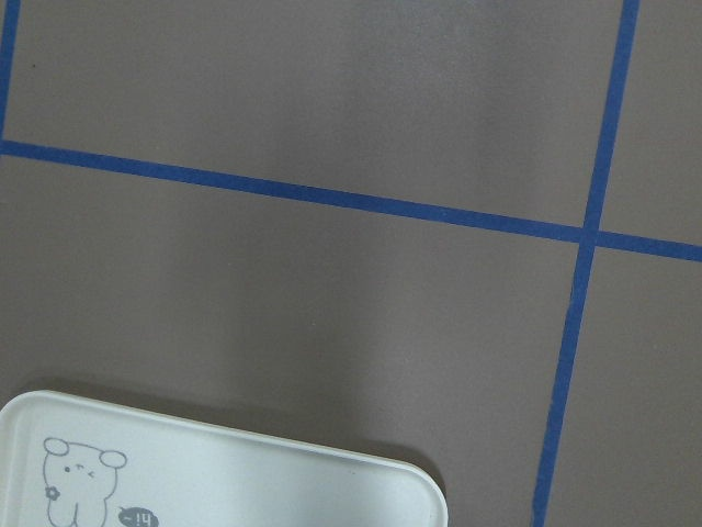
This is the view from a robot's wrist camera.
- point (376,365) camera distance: 34.7 centimeters
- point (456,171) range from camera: 34.1 centimeters
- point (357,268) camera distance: 34.7 centimeters
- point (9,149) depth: 36.0 centimeters
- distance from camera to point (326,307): 34.8 centimeters
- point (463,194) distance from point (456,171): 1.6 centimeters
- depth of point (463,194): 34.1 centimeters
